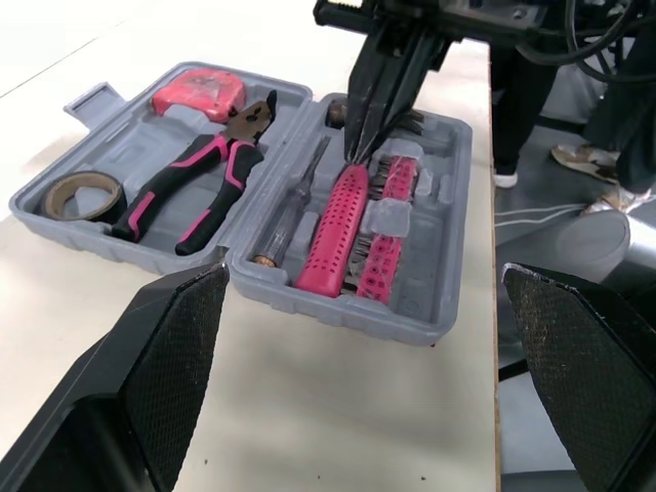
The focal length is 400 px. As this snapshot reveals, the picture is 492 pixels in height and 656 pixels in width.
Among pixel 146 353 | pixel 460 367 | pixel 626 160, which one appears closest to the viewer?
pixel 146 353

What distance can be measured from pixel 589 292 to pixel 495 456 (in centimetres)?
13.3

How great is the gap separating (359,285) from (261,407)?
2.99 inches

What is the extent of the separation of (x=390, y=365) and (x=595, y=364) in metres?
0.133

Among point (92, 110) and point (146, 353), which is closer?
point (146, 353)

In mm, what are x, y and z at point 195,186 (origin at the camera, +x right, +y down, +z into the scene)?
(-84, -38, 253)

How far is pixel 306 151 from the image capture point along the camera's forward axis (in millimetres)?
282

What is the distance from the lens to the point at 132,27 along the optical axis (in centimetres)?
41.7

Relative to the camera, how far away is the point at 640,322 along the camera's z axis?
67 millimetres

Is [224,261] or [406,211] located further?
[406,211]

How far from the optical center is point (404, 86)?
19.4cm

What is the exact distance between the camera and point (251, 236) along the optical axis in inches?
8.65

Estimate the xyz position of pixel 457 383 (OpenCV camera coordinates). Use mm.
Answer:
(61, 66, 193)

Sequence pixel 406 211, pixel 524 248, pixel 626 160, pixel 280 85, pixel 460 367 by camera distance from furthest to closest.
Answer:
pixel 626 160 > pixel 524 248 > pixel 280 85 > pixel 406 211 > pixel 460 367

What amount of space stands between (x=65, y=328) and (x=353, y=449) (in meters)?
0.144

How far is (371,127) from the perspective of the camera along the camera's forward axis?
19.6cm

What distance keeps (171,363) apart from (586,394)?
7.2 cm

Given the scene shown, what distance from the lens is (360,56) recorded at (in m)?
0.204

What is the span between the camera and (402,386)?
188mm

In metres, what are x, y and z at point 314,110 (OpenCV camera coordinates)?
(-0.012, -0.106, 0.313)

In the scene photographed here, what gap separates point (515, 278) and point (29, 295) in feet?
0.716

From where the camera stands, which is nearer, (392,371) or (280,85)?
(392,371)

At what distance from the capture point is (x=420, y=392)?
0.188 m
